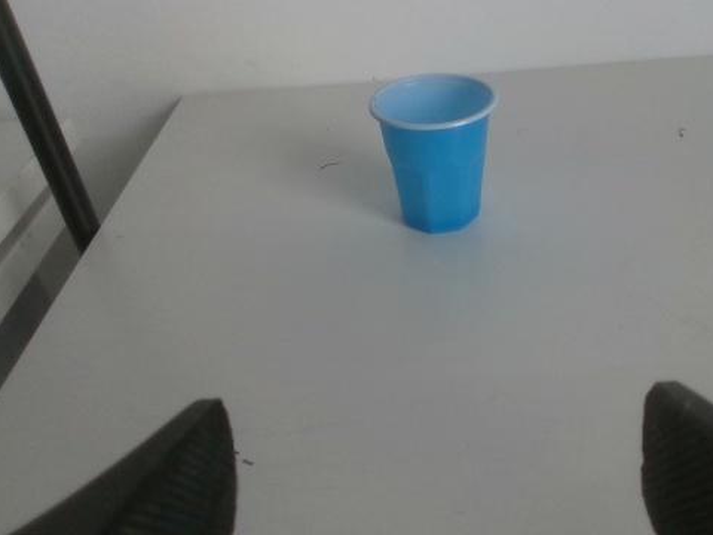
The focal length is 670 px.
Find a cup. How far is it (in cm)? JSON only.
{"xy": [435, 153], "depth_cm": 36.4}
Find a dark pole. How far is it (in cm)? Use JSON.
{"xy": [36, 125], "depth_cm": 40.2}
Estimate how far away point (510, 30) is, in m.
0.597
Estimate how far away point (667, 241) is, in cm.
38.8
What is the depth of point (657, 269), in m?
0.366
